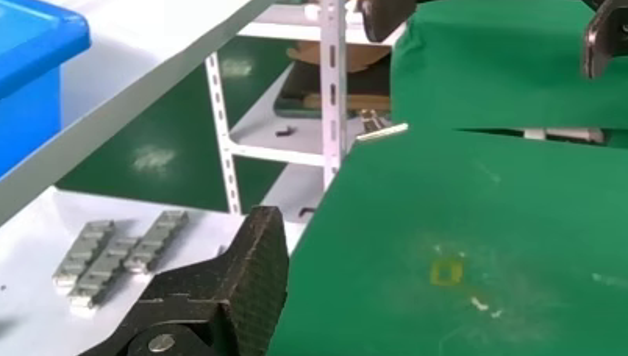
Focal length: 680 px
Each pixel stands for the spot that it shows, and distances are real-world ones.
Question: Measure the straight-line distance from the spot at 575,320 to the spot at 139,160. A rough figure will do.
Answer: 202 cm

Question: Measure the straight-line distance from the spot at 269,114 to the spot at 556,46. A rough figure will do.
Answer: 91 cm

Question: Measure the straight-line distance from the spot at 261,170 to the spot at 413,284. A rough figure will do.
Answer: 170 cm

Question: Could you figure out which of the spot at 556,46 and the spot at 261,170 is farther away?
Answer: the spot at 261,170

